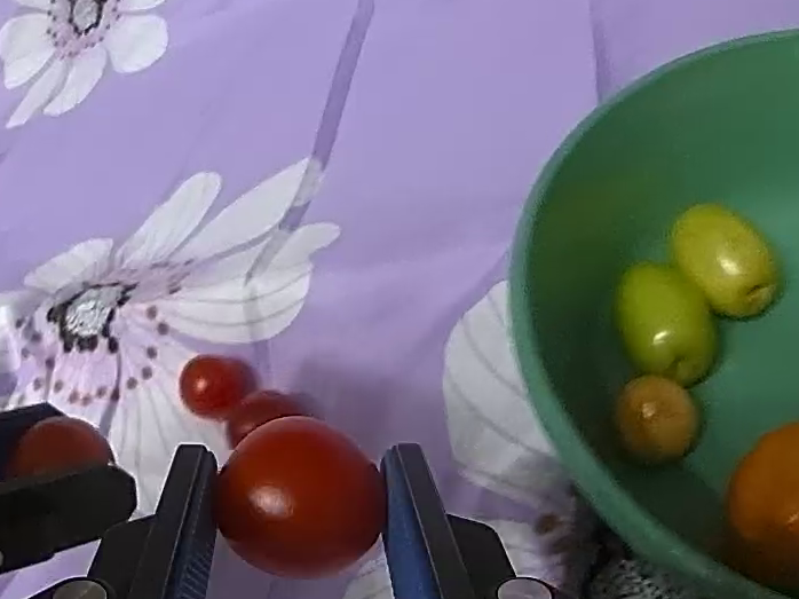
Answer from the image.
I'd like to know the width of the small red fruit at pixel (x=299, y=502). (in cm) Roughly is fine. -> 3 cm.
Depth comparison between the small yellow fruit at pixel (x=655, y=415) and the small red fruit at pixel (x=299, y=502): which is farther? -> The small yellow fruit.
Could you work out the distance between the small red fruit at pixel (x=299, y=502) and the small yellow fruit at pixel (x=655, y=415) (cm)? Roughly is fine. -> 13 cm.
